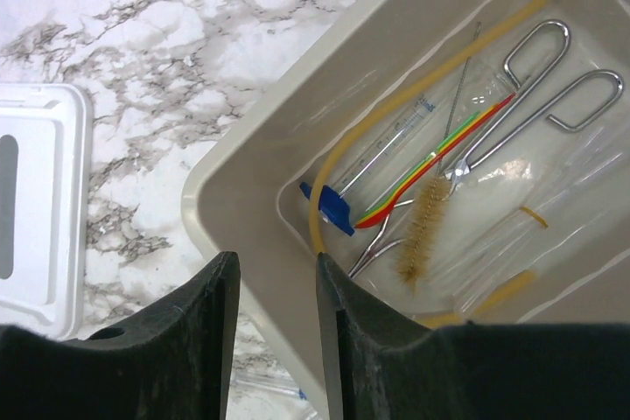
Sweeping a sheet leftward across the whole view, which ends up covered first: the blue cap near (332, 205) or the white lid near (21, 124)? the blue cap
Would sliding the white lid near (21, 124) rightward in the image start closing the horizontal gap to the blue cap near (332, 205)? yes
